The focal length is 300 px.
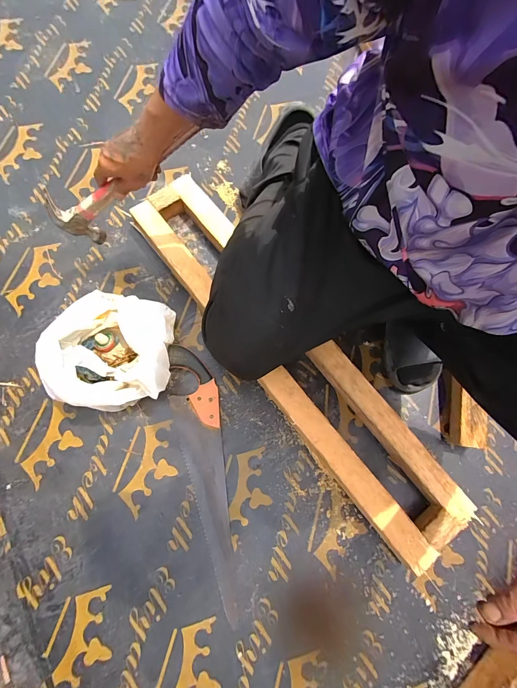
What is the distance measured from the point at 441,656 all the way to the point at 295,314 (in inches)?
24.61

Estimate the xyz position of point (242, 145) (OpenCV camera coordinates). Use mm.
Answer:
(-39, -482, 740)

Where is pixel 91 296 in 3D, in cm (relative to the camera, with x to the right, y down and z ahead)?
(-31.8, -9.0, 58.0)

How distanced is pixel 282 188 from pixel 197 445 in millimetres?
473

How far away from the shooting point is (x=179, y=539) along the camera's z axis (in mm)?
524

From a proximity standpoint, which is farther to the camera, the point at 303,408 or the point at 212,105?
the point at 303,408

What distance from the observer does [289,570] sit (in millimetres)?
525

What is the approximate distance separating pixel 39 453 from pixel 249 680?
50.6 cm

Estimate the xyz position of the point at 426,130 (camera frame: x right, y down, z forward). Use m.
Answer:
(0.093, -0.118, 0.169)

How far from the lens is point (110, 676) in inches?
18.51

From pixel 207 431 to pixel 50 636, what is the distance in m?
0.388

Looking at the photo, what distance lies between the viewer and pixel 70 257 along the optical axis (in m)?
0.651

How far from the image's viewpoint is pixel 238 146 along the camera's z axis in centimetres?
73.3

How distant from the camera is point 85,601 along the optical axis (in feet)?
1.616

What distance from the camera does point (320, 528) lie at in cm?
54.3

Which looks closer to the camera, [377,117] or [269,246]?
[377,117]

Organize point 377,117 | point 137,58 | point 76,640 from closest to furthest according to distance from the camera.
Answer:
point 377,117 < point 76,640 < point 137,58

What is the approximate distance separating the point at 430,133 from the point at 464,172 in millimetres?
29

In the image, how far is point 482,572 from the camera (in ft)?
1.790

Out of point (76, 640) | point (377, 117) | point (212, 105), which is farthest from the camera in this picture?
point (76, 640)

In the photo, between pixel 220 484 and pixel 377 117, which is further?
pixel 220 484

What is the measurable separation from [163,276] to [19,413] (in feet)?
1.214

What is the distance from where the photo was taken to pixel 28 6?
0.803 m
